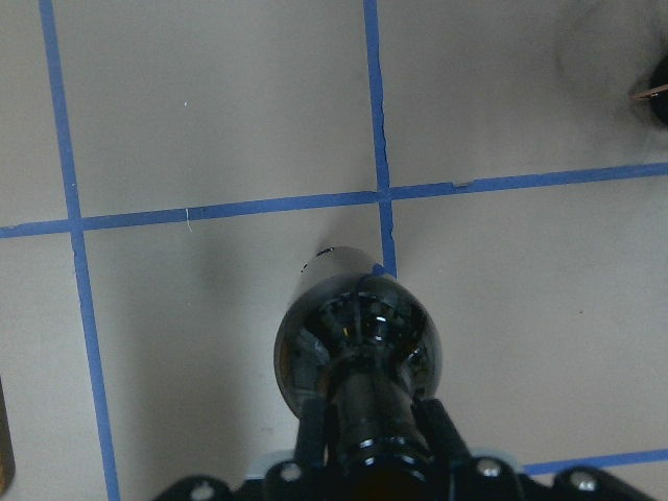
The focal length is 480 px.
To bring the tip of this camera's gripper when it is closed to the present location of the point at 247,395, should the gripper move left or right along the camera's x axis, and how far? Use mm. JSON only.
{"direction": "left", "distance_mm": 85}

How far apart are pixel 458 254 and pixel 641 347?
172 mm

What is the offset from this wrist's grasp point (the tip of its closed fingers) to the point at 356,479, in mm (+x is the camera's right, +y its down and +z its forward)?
(-7, -6, -46)

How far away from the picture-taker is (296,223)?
0.378m

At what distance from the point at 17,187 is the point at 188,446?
244mm

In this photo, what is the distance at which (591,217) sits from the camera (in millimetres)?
383

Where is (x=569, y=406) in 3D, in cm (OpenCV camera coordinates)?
(18.9, 13.2, 39.8)

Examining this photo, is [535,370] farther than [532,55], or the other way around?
[535,370]

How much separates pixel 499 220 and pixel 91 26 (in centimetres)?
34.5

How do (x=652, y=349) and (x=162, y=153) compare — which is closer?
(x=162, y=153)

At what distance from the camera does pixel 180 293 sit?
38.1 cm

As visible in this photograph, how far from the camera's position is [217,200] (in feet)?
1.228

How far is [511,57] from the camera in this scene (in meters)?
0.370

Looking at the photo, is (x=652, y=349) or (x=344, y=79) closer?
(x=344, y=79)

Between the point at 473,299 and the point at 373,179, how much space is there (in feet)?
0.411

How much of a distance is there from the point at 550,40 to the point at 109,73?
33.7 cm

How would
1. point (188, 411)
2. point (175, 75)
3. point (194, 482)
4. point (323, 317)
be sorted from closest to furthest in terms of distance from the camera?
point (194, 482) → point (323, 317) → point (175, 75) → point (188, 411)

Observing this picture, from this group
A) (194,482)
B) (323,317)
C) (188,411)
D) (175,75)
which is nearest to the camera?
(194,482)

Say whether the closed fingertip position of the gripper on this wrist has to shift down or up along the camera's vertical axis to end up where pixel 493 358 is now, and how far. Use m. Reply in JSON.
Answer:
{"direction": "down", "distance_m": 0.030}

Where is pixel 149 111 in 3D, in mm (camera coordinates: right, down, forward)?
(-145, -104, 367)

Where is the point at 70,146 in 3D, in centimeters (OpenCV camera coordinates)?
(-20.6, -7.7, 36.8)

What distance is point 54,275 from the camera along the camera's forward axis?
37.7 cm

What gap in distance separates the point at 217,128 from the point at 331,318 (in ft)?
0.755

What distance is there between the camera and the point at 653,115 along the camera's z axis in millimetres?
377

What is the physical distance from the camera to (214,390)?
0.389 meters

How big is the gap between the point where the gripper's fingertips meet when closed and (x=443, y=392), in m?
0.252

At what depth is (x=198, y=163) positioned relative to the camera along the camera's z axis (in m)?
0.371
